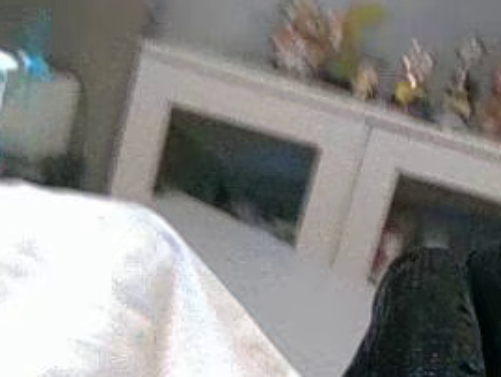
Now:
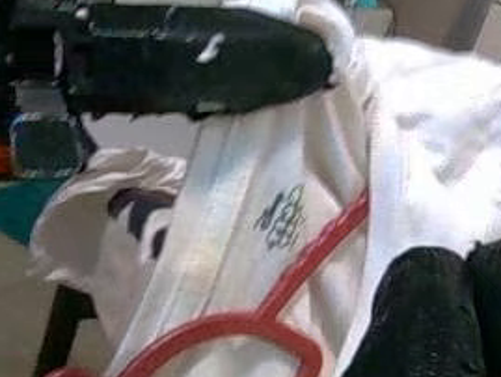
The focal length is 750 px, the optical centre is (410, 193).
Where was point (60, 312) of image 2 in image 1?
out of view
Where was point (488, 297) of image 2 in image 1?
on the gripper
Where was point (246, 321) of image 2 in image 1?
out of view
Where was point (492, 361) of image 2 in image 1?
on the gripper
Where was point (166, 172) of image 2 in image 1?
out of view
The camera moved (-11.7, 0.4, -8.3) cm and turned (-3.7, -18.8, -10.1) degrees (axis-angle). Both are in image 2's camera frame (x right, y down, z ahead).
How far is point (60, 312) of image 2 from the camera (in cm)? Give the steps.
In image 1: out of view, so can't triangulate
Depth by eye ≈ 79.4 cm
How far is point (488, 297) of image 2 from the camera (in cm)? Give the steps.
In image 1: it moves with the camera, so can't triangulate
Depth by eye ≈ 8.5 cm
